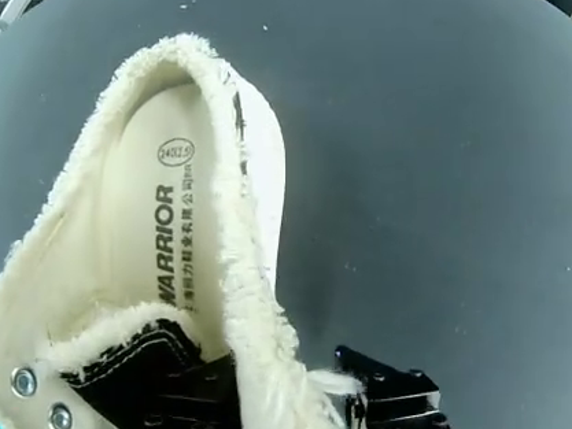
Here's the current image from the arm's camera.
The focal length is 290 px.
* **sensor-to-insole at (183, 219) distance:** 107 millimeters
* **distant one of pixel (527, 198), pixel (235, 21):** pixel (235, 21)
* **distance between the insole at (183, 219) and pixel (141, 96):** 55 millimeters
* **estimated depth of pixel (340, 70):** 128 millimeters
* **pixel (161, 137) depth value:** 107 millimeters
